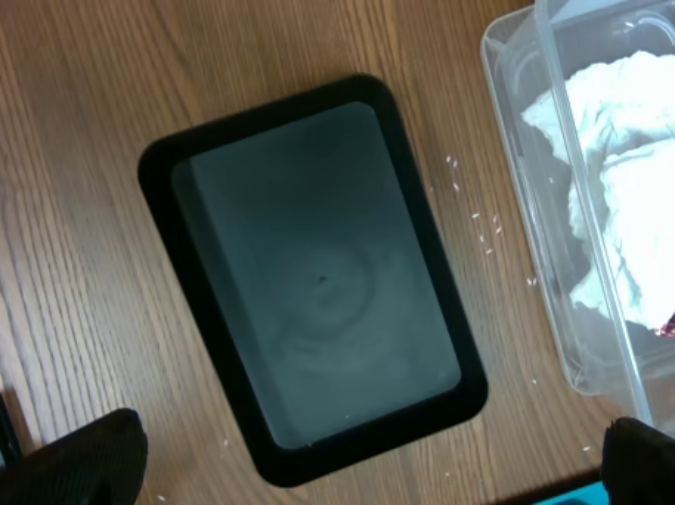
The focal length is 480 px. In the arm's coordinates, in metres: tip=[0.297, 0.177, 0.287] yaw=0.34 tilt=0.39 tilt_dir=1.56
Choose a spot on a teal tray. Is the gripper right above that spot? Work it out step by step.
Teal tray: pixel (584, 501)
Spot straight below the gripper: (323, 275)
Error right in the picture ≈ 0.232 m
Error up in the picture ≈ -0.204 m
Picture right, in the arm's axes = (cos(yaw), sin(yaw)) = (cos(0.34), sin(0.34)) = (0.943, 0.333)
Picture up, in the arm's axes = (-sin(yaw), cos(yaw)) = (-0.333, 0.943)
Move = error right × picture right + error up × picture up = 0.232 × (0.943, 0.333) + (-0.204) × (-0.333, 0.943) = (0.287, -0.115) m
New position = tip + move = (0.297, 0.177) + (0.287, -0.115) = (0.584, 0.062) m
Length of the move = √(0.287² + (-0.115)²) = 0.309 m
Lined up (within 0.02 m)? 0.309 ≥ 0.02, so no
